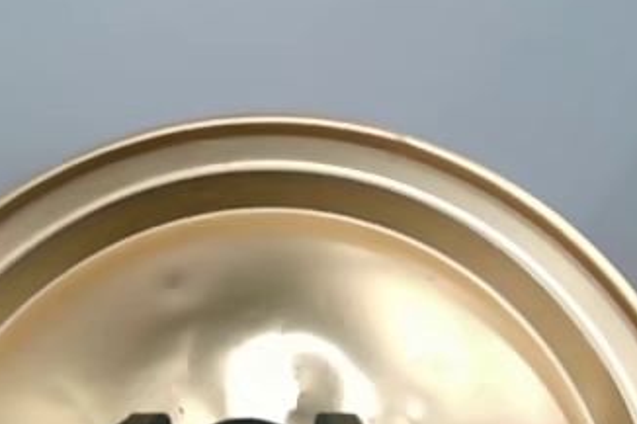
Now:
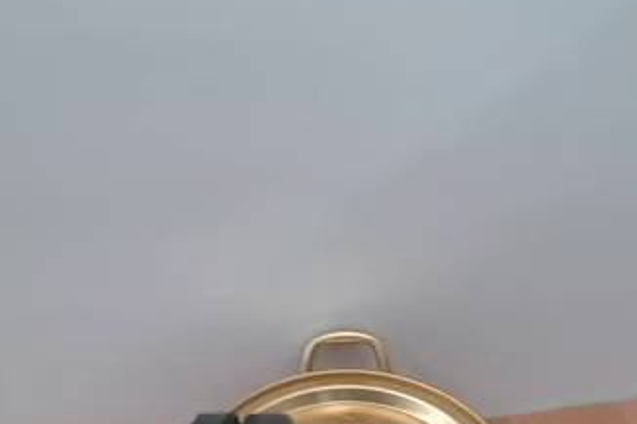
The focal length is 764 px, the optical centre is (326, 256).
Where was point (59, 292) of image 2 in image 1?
out of view
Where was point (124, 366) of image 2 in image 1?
out of view
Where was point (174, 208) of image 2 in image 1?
out of view
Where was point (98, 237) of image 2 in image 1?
out of view
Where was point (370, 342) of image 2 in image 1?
out of view
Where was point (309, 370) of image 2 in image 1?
out of view
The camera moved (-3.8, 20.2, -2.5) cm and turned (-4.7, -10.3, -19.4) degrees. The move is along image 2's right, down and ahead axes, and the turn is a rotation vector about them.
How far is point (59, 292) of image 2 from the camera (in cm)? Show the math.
Match in image 1: out of view, so can't triangulate
Depth ≈ 42.3 cm
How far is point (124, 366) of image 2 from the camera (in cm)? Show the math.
Match in image 1: out of view, so can't triangulate
Depth ≈ 45.7 cm
